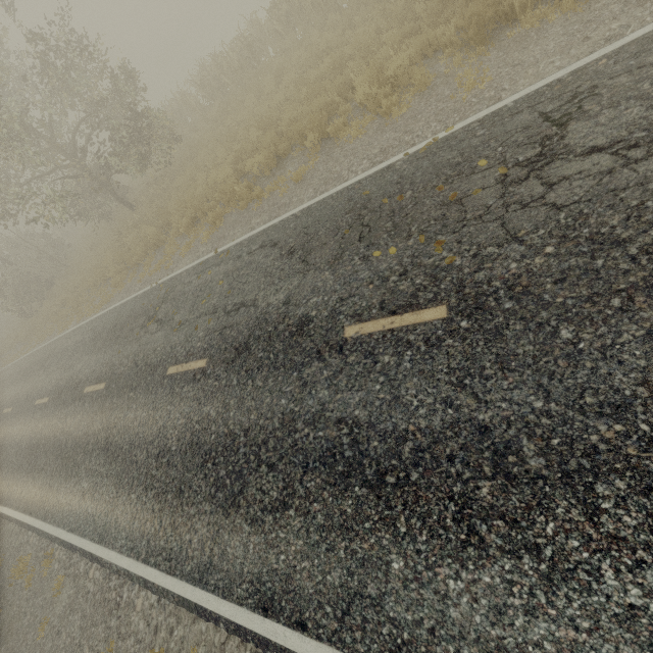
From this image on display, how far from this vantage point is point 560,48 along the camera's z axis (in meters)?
5.17

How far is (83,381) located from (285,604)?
34.8 ft

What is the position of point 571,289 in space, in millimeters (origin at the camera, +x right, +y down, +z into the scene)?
(2488, -378, 3311)

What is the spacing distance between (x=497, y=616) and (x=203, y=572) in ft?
12.8

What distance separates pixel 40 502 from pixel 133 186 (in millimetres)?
20171

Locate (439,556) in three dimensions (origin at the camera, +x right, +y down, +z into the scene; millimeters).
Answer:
(1058, 2158, 3062)

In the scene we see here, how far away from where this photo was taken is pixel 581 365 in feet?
9.84

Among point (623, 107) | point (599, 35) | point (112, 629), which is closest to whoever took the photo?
point (623, 107)

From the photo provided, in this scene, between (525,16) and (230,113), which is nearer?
(525,16)

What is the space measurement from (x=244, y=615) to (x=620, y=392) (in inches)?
189

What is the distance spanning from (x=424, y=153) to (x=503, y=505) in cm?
544

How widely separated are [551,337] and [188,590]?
19.1 feet

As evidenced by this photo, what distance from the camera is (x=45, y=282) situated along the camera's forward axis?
23.3m

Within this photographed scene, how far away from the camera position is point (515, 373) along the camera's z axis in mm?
3293

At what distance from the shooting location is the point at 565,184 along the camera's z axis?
3855 mm

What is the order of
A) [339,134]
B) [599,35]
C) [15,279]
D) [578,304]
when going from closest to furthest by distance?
1. [578,304]
2. [599,35]
3. [339,134]
4. [15,279]

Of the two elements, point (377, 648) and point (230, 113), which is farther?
point (230, 113)

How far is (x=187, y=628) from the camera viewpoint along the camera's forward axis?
4590 millimetres

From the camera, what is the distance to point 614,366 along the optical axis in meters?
2.85

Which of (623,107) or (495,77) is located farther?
(495,77)

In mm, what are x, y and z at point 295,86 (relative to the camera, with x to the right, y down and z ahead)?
(-1077, -8320, 11305)

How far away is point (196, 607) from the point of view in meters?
4.55

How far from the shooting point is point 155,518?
5762 millimetres
